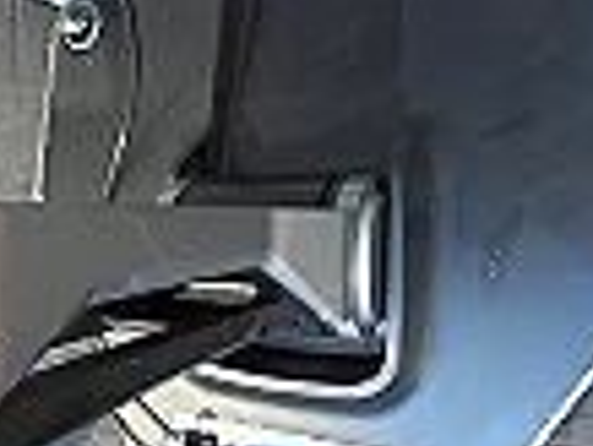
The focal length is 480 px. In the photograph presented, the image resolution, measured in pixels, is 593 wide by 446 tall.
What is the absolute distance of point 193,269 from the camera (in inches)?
7.57

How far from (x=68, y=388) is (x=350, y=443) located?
0.304m

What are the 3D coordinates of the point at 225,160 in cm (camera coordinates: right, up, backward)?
(-7.2, 6.3, -48.9)

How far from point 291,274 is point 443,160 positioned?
0.635 ft

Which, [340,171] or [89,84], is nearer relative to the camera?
[340,171]

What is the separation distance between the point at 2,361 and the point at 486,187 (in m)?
0.344

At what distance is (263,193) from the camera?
14.24 inches

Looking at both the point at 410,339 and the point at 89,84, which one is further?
the point at 89,84

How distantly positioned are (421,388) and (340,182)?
0.590 ft

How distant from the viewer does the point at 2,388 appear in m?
0.120

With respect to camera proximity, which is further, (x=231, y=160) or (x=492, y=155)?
(x=231, y=160)

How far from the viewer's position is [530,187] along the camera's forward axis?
1.183 feet

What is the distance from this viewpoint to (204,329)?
0.693 ft

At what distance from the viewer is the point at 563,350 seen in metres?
0.341

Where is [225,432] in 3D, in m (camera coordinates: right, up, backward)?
(-0.066, -0.195, -0.437)

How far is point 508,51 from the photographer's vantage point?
0.378 m

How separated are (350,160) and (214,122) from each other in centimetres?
14.4

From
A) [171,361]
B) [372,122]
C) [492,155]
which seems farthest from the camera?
[372,122]

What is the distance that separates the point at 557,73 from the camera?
36.2 centimetres

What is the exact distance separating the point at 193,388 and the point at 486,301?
0.280 metres

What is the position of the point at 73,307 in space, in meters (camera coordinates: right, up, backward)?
(-0.065, -0.025, -0.139)

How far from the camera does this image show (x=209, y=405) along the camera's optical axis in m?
0.445

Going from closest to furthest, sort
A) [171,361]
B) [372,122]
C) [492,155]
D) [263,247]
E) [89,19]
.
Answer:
[171,361] → [263,247] → [492,155] → [372,122] → [89,19]
